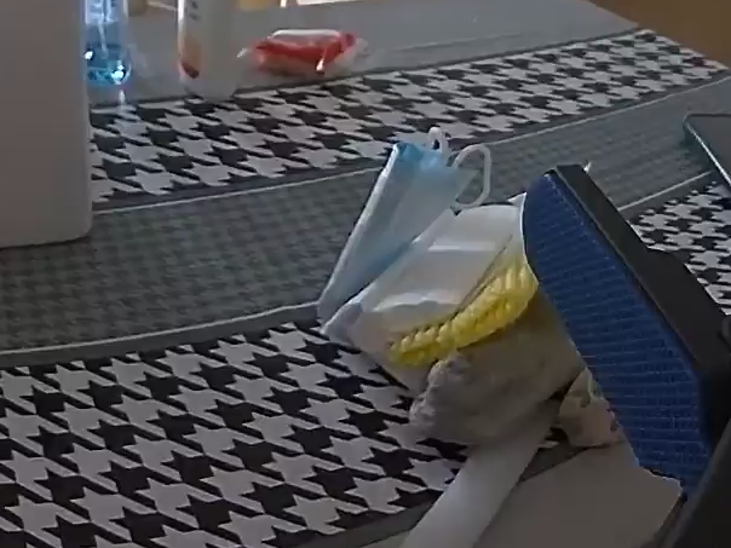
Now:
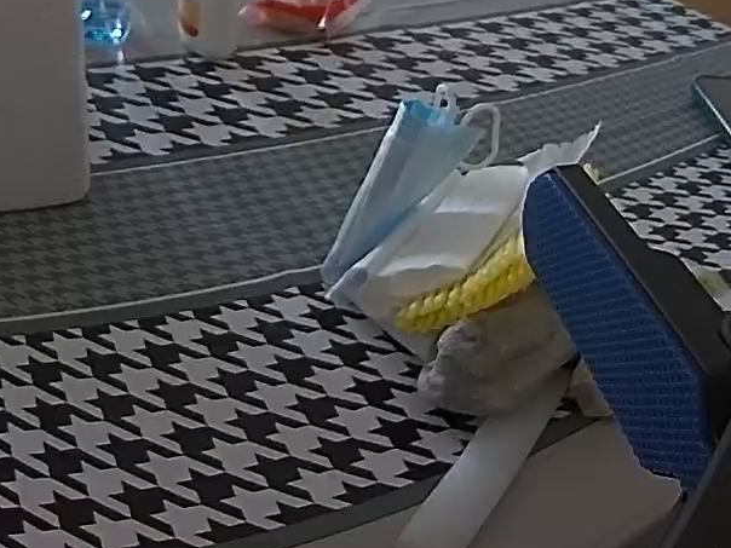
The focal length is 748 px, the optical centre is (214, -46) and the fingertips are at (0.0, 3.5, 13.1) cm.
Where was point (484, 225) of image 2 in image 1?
[475, 262]
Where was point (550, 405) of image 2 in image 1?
[538, 435]
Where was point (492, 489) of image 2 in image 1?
[481, 515]
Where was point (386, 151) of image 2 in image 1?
[380, 192]
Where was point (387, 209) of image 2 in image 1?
[381, 248]
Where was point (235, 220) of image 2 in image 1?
[233, 258]
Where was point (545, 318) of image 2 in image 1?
[533, 350]
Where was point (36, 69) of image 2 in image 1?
[40, 108]
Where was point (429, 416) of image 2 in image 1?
[420, 446]
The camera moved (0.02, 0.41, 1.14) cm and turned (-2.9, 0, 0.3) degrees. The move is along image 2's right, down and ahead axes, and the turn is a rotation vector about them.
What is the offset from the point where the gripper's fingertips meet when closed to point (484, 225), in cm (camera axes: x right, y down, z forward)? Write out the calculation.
In image 1: (475, 262)
Lens distortion: too large to triangulate
Depth by eye ≈ 26.9 cm
Right of the camera ≈ 10.7 cm
Down from the camera ≈ 10.7 cm
From the fingertips = (right, down, depth) - fingertips = (10.7, 10.7, 26.9) - (0.0, 3.5, 13.1) = (10.7, 7.2, 13.8) cm
Is that point where the fingertips would close? no
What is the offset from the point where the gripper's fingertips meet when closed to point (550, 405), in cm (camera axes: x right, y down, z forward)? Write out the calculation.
In image 1: (538, 435)
Lens distortion: too large to triangulate
Depth by eye ≈ 22.4 cm
Right of the camera ≈ 12.7 cm
Down from the camera ≈ 17.1 cm
From the fingertips = (right, down, depth) - fingertips = (12.7, 17.1, 22.4) - (0.0, 3.5, 13.1) = (12.7, 13.6, 9.3) cm
Is that point where the fingertips would close? no
